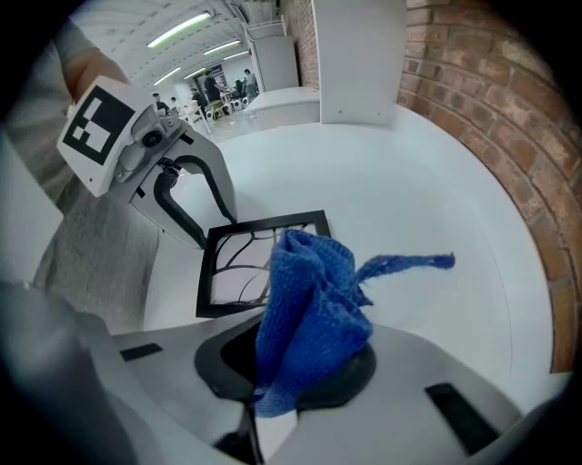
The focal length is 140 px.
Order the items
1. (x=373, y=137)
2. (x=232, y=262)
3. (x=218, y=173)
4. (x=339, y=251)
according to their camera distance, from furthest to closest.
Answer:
(x=373, y=137)
(x=232, y=262)
(x=218, y=173)
(x=339, y=251)

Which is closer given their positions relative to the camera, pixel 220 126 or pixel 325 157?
pixel 325 157

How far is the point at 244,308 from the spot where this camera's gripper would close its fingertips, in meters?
0.047

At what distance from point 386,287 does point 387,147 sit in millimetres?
311

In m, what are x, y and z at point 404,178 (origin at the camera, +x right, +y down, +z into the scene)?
(0.198, -0.103, 0.189)

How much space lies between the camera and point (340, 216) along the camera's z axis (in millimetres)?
166

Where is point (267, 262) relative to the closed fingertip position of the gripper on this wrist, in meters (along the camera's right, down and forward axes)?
(-0.018, -0.025, 0.039)

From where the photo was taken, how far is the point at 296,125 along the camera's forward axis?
1.122 ft

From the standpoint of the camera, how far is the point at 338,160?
0.744 ft

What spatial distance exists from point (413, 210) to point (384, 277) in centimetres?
11.7

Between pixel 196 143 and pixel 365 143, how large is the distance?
1.070ft

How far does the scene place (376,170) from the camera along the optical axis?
20.4 centimetres

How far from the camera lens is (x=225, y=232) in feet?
0.560

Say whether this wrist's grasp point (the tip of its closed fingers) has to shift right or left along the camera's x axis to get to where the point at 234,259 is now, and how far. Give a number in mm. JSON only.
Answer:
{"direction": "left", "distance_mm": 59}

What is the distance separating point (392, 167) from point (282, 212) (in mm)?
224

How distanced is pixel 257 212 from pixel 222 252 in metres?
0.070

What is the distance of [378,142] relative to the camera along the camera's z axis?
257mm

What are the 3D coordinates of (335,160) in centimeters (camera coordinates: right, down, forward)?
(8.2, -14.2, 22.7)

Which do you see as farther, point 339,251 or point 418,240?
point 418,240

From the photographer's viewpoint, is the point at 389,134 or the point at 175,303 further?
the point at 389,134

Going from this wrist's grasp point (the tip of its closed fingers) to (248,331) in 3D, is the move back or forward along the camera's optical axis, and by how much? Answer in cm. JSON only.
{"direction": "back", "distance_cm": 4.1}

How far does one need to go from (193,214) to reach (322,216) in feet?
0.704

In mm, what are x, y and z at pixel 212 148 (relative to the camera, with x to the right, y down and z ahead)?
(-81, -92, 117)

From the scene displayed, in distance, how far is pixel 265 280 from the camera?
0.448 ft

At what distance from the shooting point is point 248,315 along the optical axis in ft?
0.284

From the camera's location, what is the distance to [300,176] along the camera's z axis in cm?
21.3

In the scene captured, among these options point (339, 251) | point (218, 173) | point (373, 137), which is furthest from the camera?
point (373, 137)
